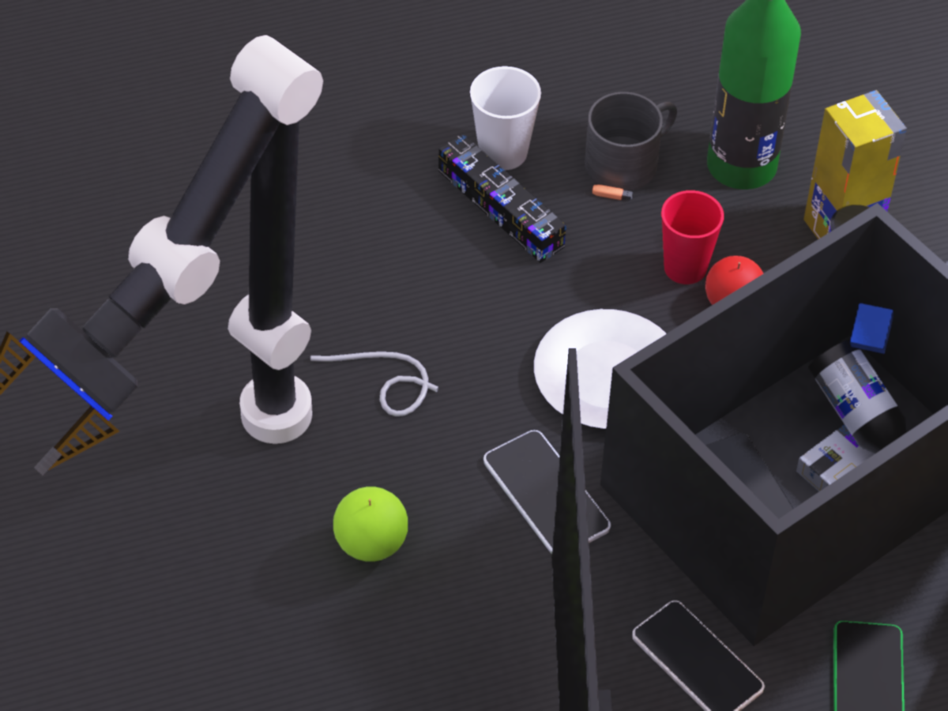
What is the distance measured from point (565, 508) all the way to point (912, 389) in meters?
0.64

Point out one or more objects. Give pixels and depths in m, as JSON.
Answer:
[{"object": "mug", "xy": [626, 139], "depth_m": 3.020}]

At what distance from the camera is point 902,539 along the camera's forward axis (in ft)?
8.73

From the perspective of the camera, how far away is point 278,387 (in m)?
2.68

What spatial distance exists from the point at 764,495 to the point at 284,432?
542 millimetres

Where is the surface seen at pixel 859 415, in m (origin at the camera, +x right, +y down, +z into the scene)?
(0.426, 0.067, 2.668)

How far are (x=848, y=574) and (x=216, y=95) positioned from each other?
40.20 inches

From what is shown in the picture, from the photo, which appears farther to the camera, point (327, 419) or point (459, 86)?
point (459, 86)

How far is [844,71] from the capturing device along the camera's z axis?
122.13 inches

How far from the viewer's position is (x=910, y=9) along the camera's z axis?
3.17 meters

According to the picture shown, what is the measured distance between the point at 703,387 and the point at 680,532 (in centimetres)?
17.8

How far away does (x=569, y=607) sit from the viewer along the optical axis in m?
2.26

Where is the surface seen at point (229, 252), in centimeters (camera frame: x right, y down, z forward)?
(-29.4, -12.4, 290.4)

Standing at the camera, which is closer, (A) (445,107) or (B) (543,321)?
(B) (543,321)

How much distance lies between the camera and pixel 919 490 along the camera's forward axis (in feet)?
8.50

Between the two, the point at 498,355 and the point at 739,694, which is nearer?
the point at 739,694

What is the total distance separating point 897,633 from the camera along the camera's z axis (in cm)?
259.1

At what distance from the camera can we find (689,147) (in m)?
3.02
